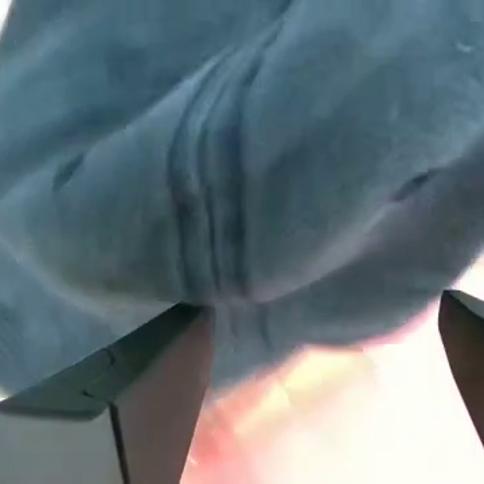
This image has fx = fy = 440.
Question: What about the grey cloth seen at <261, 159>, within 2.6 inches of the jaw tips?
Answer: Yep.

